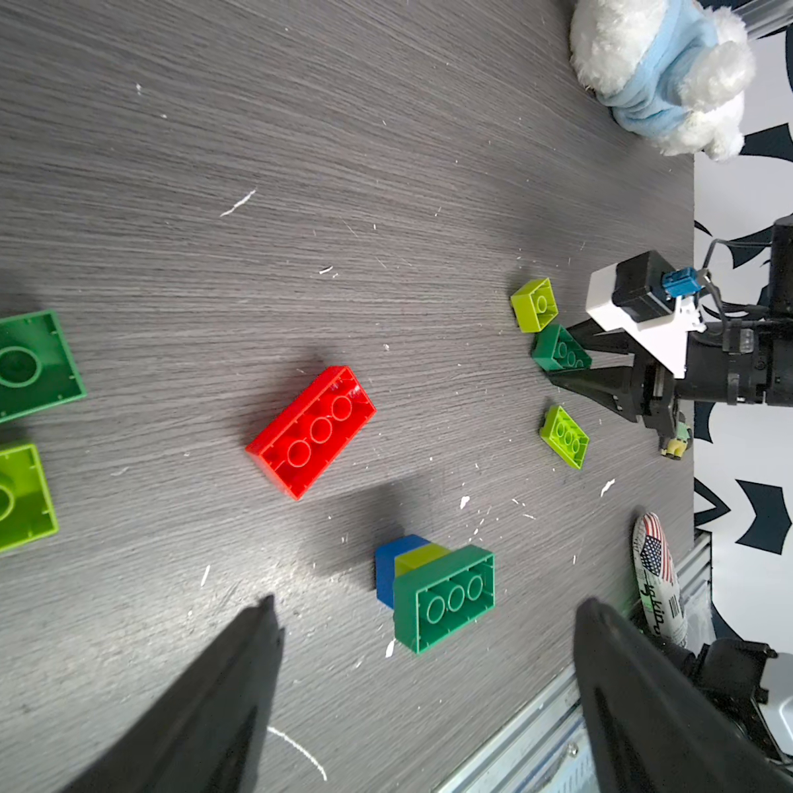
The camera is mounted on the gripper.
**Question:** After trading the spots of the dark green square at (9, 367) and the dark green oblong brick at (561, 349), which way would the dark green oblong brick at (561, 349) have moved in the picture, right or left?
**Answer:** Left.

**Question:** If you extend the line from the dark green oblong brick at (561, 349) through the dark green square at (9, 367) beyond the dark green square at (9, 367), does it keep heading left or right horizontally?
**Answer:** Left.

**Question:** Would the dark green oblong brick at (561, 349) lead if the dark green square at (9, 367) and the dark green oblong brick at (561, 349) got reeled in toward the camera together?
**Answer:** No.

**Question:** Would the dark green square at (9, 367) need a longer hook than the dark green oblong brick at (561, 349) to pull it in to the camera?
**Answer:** No.

